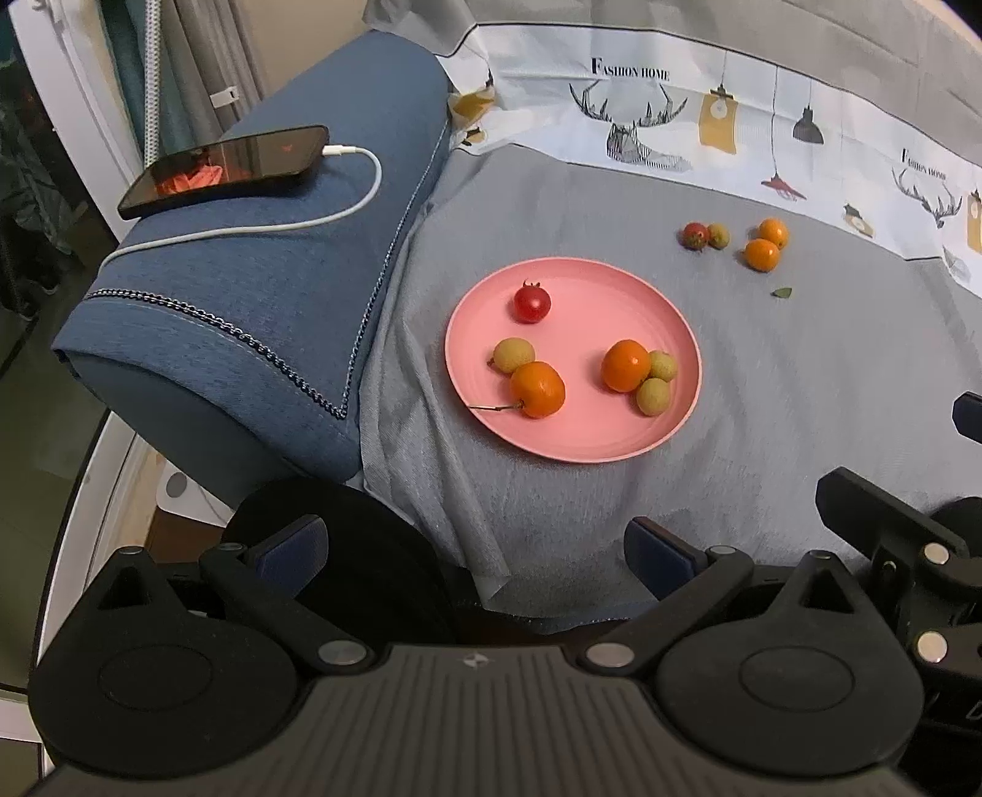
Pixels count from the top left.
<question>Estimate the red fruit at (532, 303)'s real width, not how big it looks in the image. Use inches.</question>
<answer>The red fruit at (532, 303): about 1.4 in.</answer>
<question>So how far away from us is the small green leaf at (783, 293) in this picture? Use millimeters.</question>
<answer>Close to 397 mm.</answer>
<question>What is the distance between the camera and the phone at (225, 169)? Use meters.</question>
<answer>Looks like 0.246 m.</answer>
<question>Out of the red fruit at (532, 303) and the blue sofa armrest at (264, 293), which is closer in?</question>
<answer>It's the blue sofa armrest.</answer>
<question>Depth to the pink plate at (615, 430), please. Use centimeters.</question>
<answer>I'd estimate 32.0 cm.</answer>
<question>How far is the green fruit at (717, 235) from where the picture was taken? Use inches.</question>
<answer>Looks like 16.9 in.</answer>
